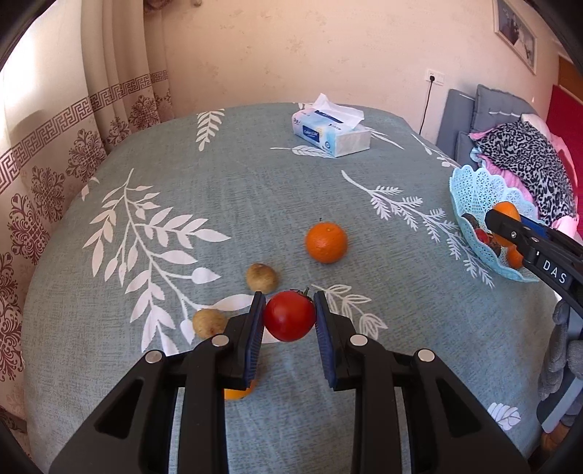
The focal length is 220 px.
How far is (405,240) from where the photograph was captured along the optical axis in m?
0.237

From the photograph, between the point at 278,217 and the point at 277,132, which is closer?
the point at 278,217

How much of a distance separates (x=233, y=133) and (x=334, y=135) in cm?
20.2

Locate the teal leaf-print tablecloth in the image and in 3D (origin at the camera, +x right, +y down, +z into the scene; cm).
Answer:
(153, 277), at (-13.9, 3.8, 19.8)

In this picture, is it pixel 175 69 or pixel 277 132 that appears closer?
pixel 277 132

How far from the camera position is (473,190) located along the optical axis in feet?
0.890

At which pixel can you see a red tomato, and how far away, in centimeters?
[290, 315], 10.1 centimeters

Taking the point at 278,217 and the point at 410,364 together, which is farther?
the point at 278,217

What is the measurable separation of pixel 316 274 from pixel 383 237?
0.094 m

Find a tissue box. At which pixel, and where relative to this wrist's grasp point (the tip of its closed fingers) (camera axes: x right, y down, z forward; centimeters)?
(331,131), offset (6.7, -20.8, 19.3)

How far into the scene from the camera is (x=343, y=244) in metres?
0.203

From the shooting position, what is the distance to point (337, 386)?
0.201 ft

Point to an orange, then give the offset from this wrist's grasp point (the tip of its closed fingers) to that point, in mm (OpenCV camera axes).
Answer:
(238, 394), offset (-33, 66, -10)

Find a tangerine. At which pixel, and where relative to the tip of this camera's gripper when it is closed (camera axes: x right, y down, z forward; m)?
(325, 243), offset (0.033, -0.033, 0.069)

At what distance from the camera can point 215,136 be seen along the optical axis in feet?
1.282

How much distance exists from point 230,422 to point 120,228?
0.260 m

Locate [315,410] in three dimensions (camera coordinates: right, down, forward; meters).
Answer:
(0.019, 0.121, 0.127)

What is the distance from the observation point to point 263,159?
0.335m

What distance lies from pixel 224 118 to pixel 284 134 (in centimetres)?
14.4

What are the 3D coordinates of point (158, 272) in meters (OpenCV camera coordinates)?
(-0.134, 0.033, 0.202)

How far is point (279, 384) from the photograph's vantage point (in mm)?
142

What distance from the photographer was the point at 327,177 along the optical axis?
12.11 inches
